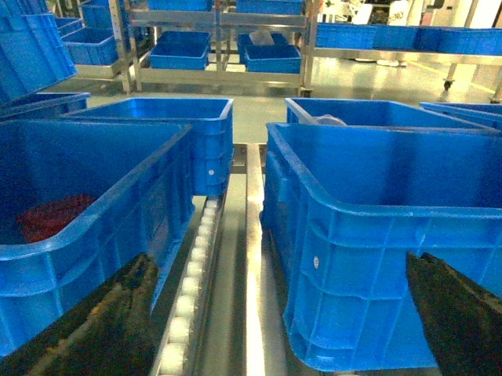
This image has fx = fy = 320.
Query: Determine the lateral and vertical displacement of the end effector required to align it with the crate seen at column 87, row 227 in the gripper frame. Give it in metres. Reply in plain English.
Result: It's 0.120 m to the left and 0.053 m down.
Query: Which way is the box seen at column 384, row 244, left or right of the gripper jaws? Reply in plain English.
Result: Right, as far as I can tell.
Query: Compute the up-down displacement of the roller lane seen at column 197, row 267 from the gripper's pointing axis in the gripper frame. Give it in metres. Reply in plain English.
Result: Jog 0.248 m down.
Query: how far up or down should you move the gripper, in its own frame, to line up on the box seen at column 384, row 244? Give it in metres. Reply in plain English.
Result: The TCP, moving up or down in the gripper's frame to center on the box seen at column 384, row 244, needs to go 0.075 m down.
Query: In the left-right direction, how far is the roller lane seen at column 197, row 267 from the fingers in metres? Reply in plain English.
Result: About 0.094 m to the left.
